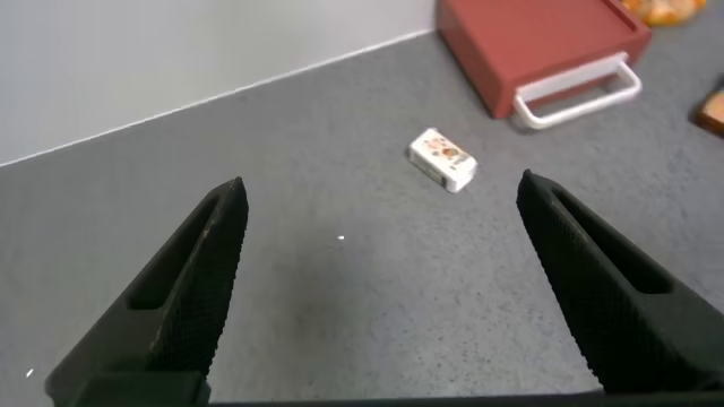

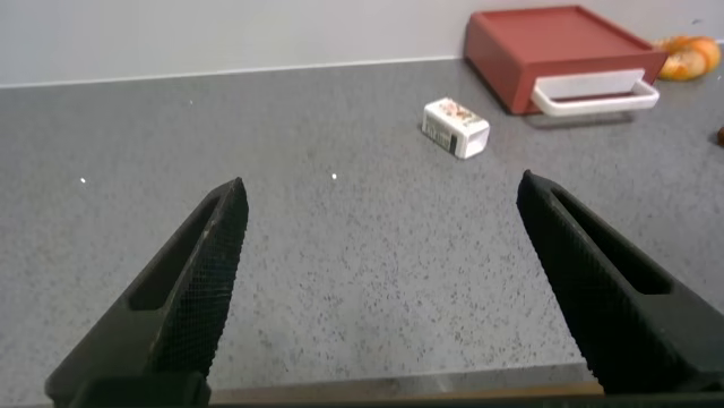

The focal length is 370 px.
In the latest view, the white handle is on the right.
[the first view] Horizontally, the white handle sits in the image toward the right.
